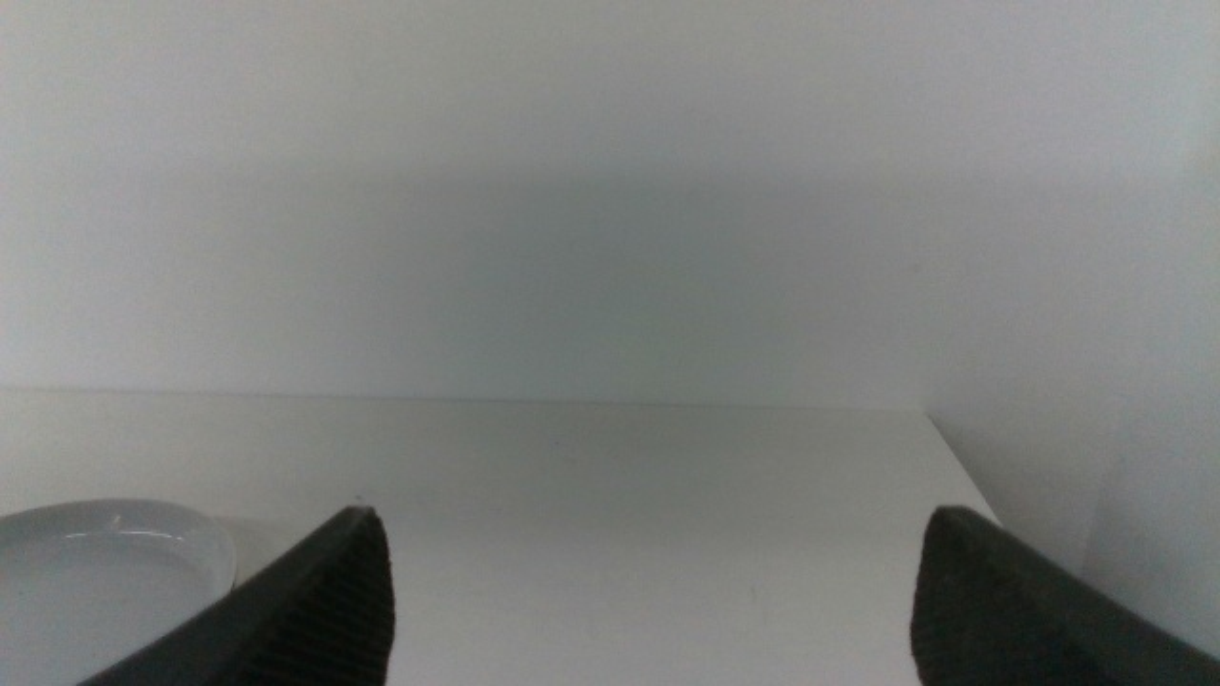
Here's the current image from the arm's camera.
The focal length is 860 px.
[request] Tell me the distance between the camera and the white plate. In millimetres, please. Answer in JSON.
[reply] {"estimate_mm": 430}
